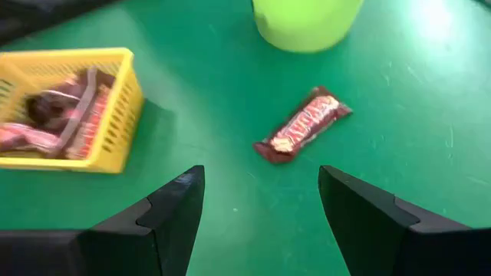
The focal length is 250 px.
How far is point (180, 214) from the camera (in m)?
0.07
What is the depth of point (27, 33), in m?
0.35
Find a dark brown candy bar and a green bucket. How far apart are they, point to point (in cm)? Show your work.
Dark brown candy bar: pixel (321, 110), depth ≈ 23.4 cm
Green bucket: pixel (302, 25), depth ≈ 24.6 cm
Offset in the image plane ≈ 8.7 cm
Depth offset = 24.6 − 23.4 = 1.2 cm
Distance = √(offset in the image plane² + depth offset²) = √(8.7² + 1.2²) = 8.8 cm
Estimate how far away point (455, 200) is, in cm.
19.9
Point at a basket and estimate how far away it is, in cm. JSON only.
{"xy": [33, 70], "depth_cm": 26.5}
